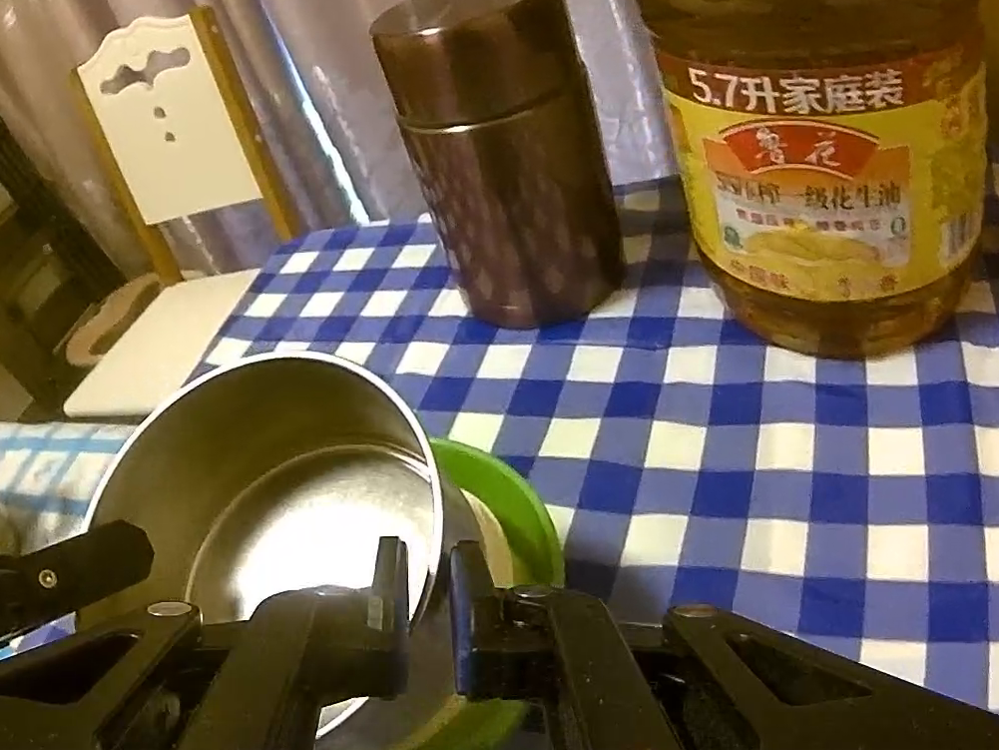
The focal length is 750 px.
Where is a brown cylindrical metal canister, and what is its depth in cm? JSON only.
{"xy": [508, 148], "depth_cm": 37.8}
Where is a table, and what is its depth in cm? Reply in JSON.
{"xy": [877, 487], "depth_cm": 28.0}
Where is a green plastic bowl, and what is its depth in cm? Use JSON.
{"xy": [508, 487], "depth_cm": 26.4}
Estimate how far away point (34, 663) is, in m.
0.07
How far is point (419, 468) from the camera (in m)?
0.20
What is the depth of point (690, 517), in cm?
31.0
